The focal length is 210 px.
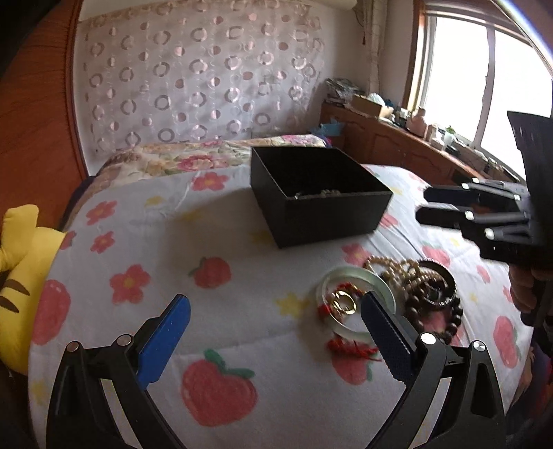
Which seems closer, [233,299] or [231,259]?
[233,299]

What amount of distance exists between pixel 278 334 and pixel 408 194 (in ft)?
1.15

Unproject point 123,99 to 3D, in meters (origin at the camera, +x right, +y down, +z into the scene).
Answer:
(-1.342, -1.189, 1.209)

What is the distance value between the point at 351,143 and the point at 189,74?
1.59 metres

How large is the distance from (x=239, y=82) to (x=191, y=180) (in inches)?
71.97

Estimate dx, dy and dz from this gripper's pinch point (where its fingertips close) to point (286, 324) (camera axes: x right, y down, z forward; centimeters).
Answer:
(0.8, 3.1, 1.7)

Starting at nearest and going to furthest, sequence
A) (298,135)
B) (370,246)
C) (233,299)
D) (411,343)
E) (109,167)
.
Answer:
(411,343), (233,299), (370,246), (109,167), (298,135)

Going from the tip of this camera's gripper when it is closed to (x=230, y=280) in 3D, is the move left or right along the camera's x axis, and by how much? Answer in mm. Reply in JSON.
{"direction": "left", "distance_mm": 38}

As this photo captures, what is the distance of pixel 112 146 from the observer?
142.9 centimetres

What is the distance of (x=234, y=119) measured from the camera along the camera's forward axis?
179.0cm

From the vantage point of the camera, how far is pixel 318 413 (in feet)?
0.32

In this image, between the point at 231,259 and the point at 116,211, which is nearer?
the point at 231,259

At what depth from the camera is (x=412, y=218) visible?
276mm

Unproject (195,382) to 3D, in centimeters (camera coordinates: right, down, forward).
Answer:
(-5.2, 9.5, 10.6)

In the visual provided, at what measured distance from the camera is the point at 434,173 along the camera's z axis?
106.4 cm

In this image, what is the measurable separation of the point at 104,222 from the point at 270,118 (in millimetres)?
2026

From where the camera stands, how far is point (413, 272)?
0.593ft

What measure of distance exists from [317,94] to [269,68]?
0.59 m

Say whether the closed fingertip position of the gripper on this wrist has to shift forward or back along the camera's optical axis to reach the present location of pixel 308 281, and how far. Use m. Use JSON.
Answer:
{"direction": "forward", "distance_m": 0.048}

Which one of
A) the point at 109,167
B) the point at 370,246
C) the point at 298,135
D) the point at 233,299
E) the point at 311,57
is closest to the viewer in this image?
the point at 233,299

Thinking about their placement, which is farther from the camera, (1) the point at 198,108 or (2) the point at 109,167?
(1) the point at 198,108

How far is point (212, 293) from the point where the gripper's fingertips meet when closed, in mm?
60

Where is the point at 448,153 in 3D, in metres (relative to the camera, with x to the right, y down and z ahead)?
(1.208, -0.572, 1.044)

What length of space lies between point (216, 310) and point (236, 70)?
203.9cm

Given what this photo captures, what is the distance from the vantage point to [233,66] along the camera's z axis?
142.4 centimetres

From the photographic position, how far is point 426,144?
42.91 inches

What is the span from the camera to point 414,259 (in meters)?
0.21
